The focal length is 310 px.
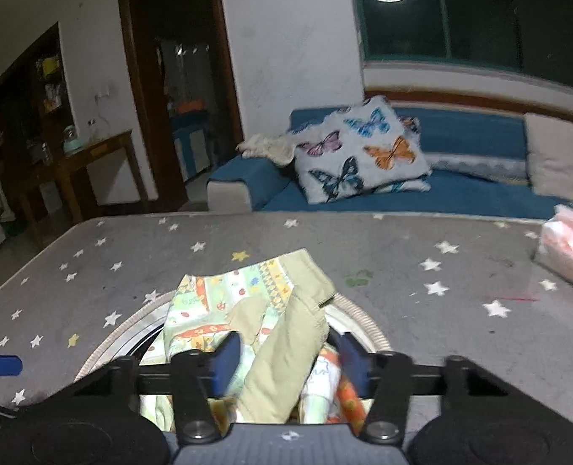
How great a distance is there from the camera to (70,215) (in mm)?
3130

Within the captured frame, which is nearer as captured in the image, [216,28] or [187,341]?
[187,341]

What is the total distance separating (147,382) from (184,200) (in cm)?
273.1

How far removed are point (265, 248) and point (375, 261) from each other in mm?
148

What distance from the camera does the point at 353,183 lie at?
52.79 inches

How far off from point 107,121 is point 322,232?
250.1cm

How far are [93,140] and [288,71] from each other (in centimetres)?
170.1

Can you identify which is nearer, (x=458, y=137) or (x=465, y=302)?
(x=465, y=302)

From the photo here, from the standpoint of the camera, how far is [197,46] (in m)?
3.464

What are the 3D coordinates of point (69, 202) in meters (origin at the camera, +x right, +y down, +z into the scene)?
(-1.405, -0.227, 1.669)

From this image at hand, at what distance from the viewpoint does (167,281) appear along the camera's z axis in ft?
1.256

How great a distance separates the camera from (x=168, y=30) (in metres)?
3.130

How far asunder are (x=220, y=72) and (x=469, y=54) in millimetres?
2917

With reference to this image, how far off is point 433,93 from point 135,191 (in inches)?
94.62

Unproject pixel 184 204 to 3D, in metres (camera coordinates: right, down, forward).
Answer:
(-0.892, -0.255, 2.626)

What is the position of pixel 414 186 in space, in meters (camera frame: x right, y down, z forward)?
(0.580, -0.218, 1.336)

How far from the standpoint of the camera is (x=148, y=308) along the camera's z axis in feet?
1.105

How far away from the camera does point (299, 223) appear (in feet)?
1.570

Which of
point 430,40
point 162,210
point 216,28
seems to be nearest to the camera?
point 216,28

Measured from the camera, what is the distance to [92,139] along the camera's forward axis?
2274 millimetres

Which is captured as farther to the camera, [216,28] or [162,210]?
[162,210]

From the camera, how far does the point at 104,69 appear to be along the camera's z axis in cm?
196.4

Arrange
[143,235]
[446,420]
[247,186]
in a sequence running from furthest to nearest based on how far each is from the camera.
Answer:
[247,186], [143,235], [446,420]
